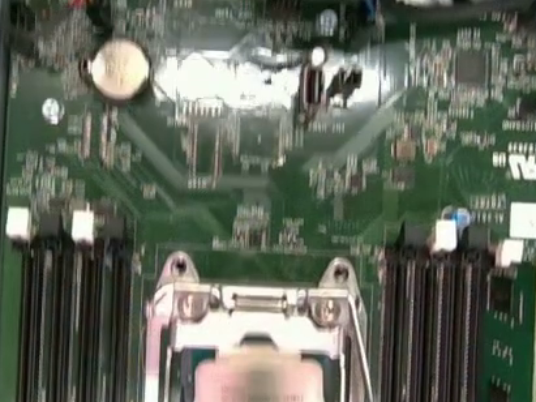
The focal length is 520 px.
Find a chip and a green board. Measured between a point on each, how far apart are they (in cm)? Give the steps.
Chip: at (471, 63), depth ≈ 18.2 cm
Green board: at (454, 125), depth ≈ 18.1 cm
Gap in the image plane ≈ 2.3 cm
Depth gap = 18.2 - 18.1 = 0.1 cm
Distance = √(gap in the image plane² + depth gap²) = √(2.3² + 0.1²) = 2.3 cm
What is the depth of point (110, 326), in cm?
17.6
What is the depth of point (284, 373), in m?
0.170
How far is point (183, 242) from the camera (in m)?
0.179
